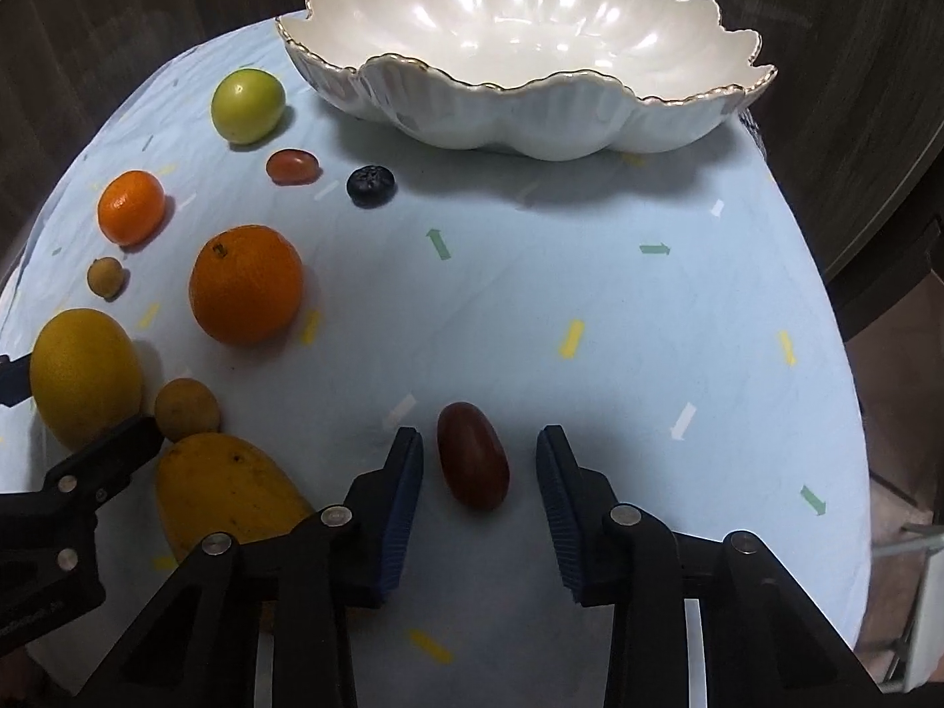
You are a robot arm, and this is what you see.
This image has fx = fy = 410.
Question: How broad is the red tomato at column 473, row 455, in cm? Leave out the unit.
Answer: 1.9

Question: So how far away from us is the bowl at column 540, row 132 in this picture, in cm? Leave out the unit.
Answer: 13.7

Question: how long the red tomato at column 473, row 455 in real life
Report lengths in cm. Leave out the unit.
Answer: 3.4

